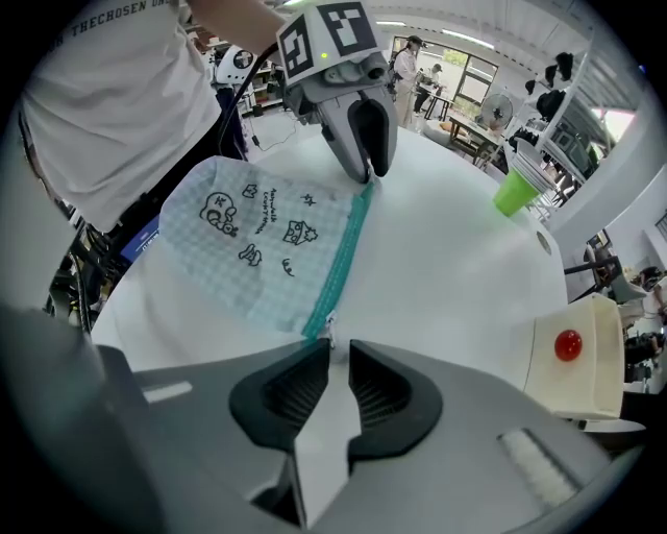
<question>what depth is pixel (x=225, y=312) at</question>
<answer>4.3 in or so.</answer>
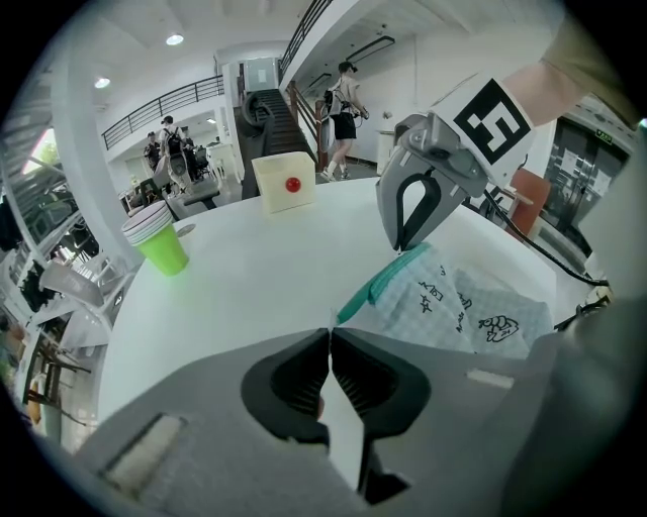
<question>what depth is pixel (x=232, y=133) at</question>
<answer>69.7 in or so.</answer>
